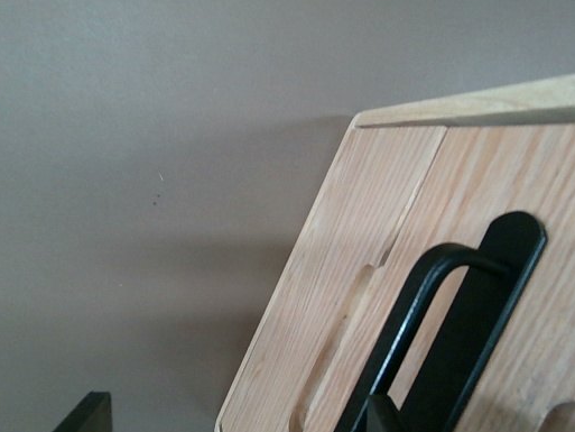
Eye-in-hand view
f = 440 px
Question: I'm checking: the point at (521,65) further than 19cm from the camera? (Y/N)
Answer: Y

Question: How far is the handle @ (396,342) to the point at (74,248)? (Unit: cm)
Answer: 31.0cm

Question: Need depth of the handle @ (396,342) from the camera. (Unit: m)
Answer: 0.155m

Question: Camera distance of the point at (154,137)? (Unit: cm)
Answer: 37.0cm

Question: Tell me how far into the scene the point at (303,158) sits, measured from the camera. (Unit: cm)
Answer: 40.5cm

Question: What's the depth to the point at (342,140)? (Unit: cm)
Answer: 41.1cm

